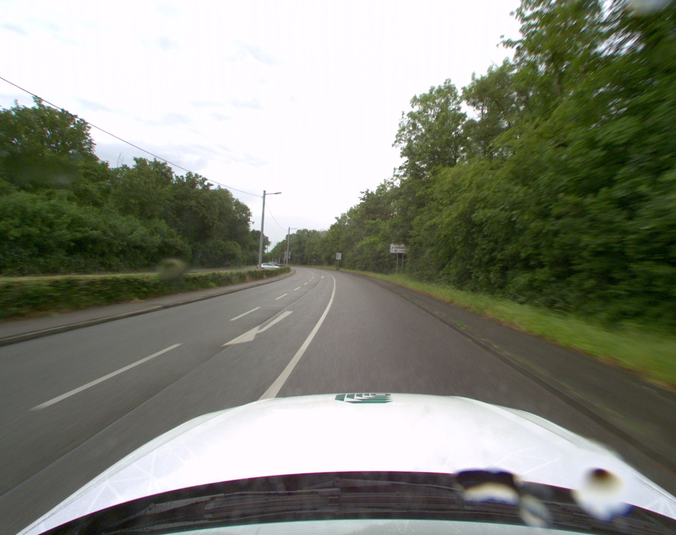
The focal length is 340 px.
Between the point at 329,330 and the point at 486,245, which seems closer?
the point at 329,330

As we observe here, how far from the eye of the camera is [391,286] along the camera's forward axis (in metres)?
22.3

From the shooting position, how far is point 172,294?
627 inches

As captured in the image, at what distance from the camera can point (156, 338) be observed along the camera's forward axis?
748cm

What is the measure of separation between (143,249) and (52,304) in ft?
123

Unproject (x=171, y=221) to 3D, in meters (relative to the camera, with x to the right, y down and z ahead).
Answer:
(-26.63, -7.32, 56.86)

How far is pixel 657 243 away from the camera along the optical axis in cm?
696

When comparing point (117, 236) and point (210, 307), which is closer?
point (210, 307)

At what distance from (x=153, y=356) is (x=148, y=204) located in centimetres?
5060

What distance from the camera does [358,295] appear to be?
17.5 meters

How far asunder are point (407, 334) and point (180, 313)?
24.9 ft

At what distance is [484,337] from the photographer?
6536 mm

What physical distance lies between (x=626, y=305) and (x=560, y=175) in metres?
3.33

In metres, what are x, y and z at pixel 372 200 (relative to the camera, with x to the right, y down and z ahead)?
(5.74, -10.72, 54.70)

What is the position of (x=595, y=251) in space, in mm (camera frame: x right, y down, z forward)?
(6519, -402, 8204)

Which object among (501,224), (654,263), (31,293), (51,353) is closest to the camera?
(51,353)

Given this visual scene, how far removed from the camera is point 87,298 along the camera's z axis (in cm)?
1102

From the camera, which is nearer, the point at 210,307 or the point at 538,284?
the point at 538,284

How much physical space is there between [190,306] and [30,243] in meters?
23.0

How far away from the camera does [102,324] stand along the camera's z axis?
30.3 feet

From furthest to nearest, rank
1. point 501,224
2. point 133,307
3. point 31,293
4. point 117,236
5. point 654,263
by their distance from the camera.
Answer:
1. point 117,236
2. point 133,307
3. point 501,224
4. point 31,293
5. point 654,263

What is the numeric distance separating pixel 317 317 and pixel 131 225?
3925cm

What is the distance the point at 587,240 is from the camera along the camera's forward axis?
734 cm
